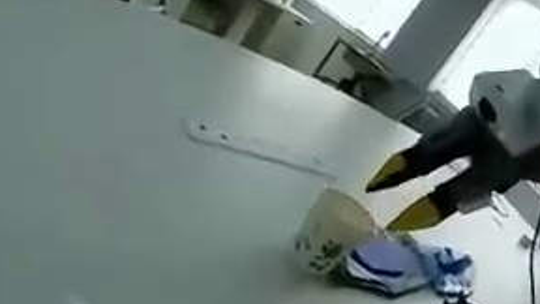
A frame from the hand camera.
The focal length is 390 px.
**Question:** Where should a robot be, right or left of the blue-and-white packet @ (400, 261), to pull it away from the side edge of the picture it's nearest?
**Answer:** Left.

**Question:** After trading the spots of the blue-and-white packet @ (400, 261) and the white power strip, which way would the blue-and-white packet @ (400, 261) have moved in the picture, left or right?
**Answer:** Left.

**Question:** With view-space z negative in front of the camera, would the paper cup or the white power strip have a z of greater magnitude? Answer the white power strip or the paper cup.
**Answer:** The white power strip.

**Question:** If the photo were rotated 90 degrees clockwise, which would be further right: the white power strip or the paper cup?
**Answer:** The white power strip.

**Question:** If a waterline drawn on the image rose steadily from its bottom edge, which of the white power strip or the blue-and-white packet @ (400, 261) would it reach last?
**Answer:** The white power strip.

